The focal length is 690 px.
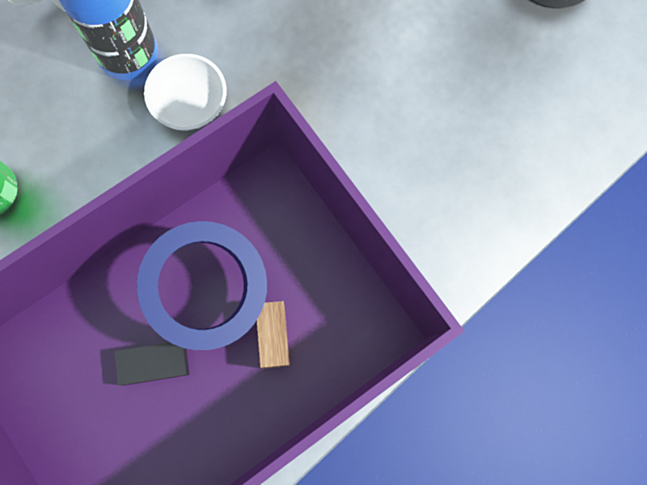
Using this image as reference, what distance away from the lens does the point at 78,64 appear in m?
0.712

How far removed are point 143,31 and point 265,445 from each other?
406mm

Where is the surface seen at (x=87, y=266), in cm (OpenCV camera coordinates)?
(-22.5, 2.3, 66.2)

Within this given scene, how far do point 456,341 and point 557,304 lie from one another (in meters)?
0.253

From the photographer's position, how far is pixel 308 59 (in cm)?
72.1

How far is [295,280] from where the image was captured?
26.35 inches

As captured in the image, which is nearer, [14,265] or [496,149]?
[14,265]

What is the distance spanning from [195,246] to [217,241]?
8.5 centimetres

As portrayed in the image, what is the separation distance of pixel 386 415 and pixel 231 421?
94.6cm

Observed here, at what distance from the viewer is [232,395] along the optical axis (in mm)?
645

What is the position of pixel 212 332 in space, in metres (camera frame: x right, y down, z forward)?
(-0.095, 0.077, 0.589)

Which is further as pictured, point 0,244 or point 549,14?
point 549,14

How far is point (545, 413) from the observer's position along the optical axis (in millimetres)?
1545

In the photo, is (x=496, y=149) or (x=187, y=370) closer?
(x=187, y=370)

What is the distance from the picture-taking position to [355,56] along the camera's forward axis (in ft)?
2.371

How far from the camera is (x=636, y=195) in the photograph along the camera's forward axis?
5.437 feet

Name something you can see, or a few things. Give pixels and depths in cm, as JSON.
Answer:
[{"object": "block", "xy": [150, 364], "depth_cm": 62.9}, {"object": "bowl", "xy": [185, 91], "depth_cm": 70.5}]

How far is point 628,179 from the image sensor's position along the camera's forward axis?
5.463ft
